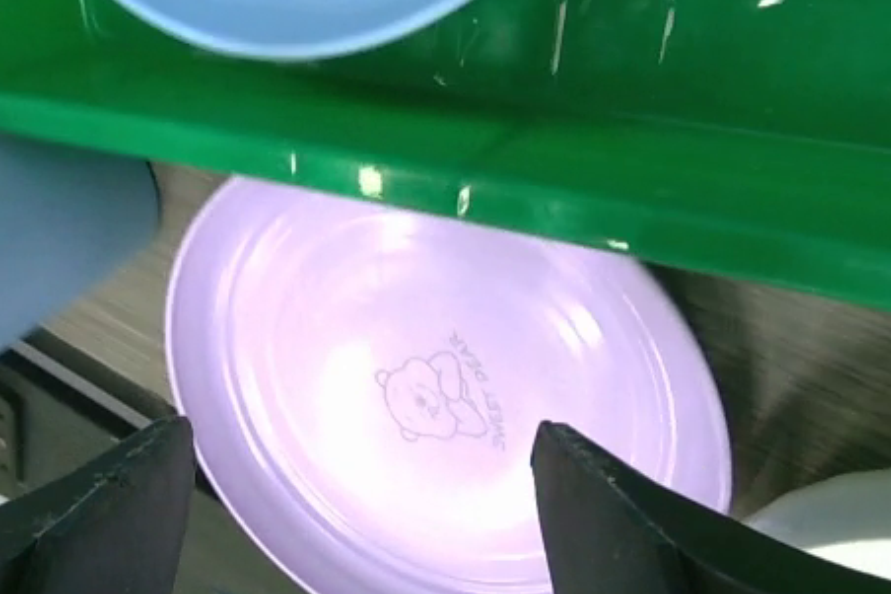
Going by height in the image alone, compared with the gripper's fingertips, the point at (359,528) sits lower.
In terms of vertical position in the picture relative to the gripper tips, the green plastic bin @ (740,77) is further up.
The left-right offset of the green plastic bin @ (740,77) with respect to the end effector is 0.09 metres to the right.
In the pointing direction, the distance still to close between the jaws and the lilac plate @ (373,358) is 0.09 metres.
